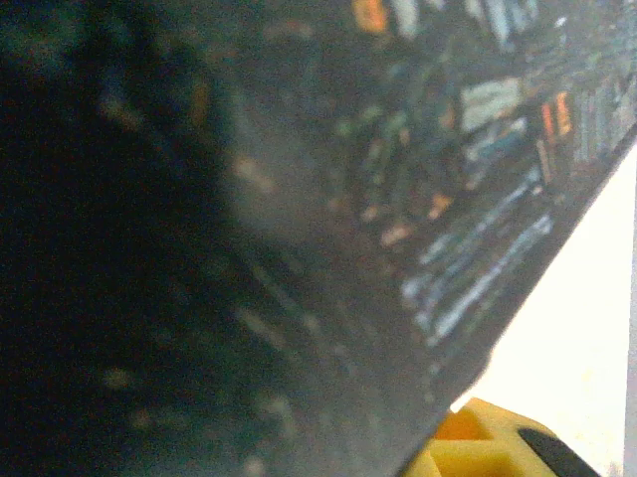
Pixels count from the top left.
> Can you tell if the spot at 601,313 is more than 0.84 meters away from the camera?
nope
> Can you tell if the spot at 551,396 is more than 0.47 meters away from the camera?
nope
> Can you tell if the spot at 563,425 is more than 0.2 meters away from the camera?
yep
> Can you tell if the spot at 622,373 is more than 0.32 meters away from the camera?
yep
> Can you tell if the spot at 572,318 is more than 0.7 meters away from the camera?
nope
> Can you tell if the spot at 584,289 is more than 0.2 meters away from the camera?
yep
